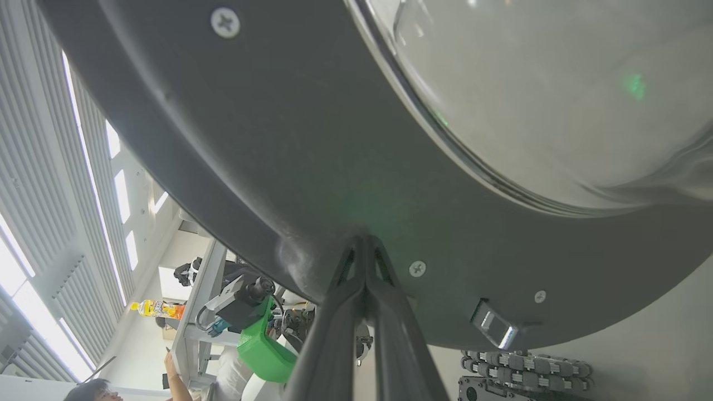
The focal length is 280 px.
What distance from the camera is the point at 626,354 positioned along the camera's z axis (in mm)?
385

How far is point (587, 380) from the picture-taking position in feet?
1.277

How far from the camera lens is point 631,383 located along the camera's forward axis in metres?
0.367

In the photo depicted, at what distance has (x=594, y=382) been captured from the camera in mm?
393

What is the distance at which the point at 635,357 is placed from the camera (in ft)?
1.232

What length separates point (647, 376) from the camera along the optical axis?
14.11 inches

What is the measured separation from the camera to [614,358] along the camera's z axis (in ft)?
1.285

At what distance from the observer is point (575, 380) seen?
0.384m
